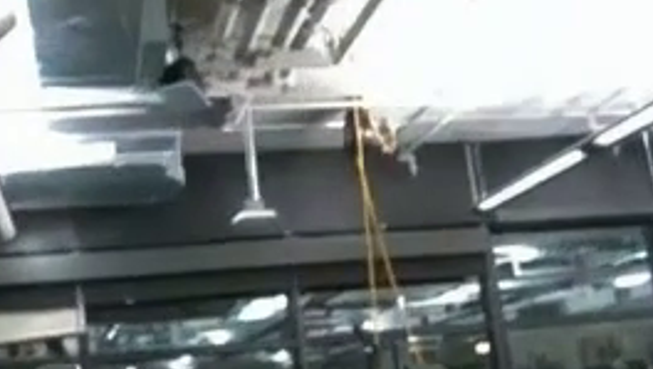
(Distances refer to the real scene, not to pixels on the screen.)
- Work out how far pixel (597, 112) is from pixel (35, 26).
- 130.1 inches or so.
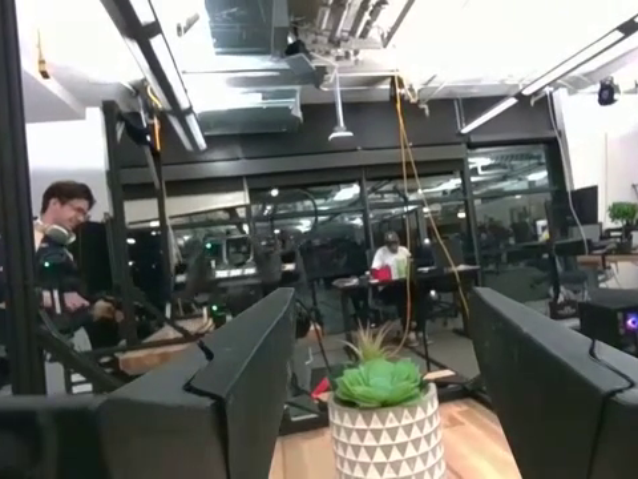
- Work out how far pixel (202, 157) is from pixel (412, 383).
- 188.5 inches or so.
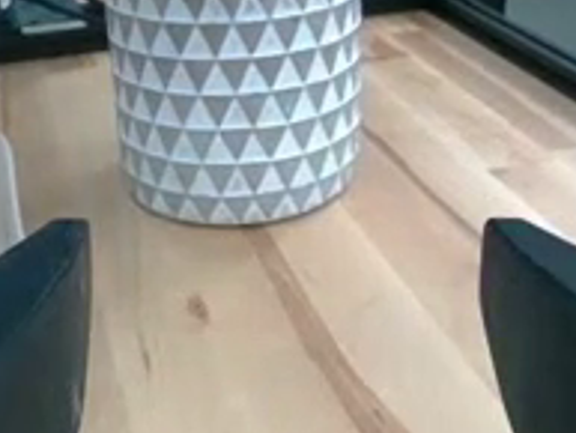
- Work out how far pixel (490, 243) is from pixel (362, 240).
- 14.7 inches or so.
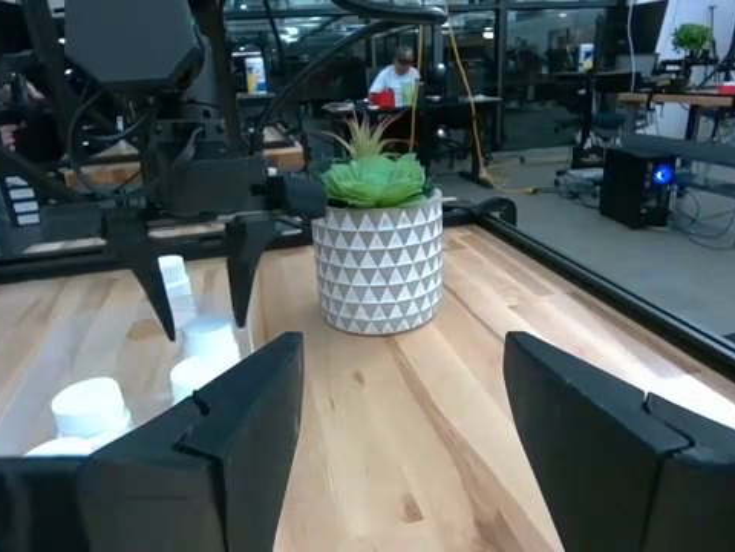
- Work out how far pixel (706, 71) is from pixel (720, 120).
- 17.9 inches or so.
